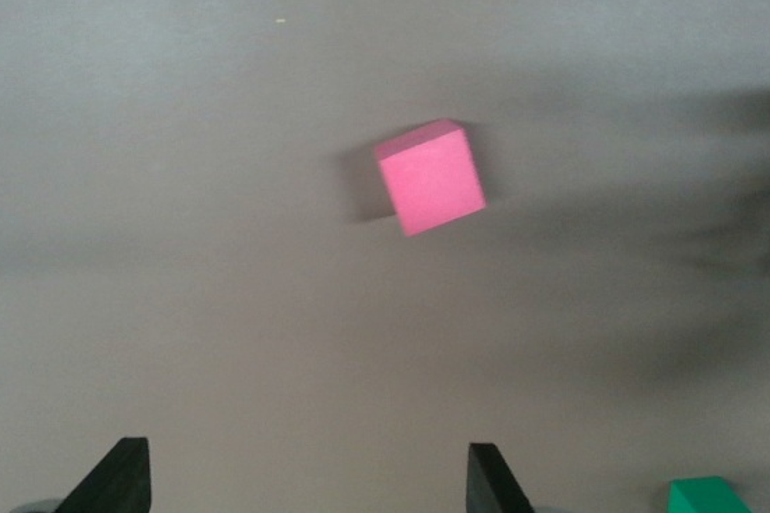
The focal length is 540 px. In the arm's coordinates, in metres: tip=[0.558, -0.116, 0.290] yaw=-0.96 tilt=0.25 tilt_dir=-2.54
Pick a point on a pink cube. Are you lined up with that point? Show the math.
Pink cube: at (430, 179)
Going straight down, the gripper lands at: (330, 223)
Gap right in the picture ~ 0.072 m
Gap up in the picture ~ 0.046 m
Picture right, in the arm's axes = (cos(yaw), sin(yaw)) = (cos(-0.96), sin(-0.96)) = (0.574, -0.819)
Picture up, in the arm's axes = (-sin(yaw), cos(yaw)) = (0.819, 0.574)
Move = gap right * picture right + gap up * picture up = 0.072 * (0.574, -0.819) + 0.046 * (0.819, 0.574) = (0.079, -0.033) m
Goal = tip + move = (0.558, -0.116) + (0.079, -0.033) = (0.637, -0.149) m
Length of the move = sqrt(0.079**2 + (-0.033)**2) = 0.086 m
Lined up (within 0.02 m)? 0.086 >= 0.02, so no
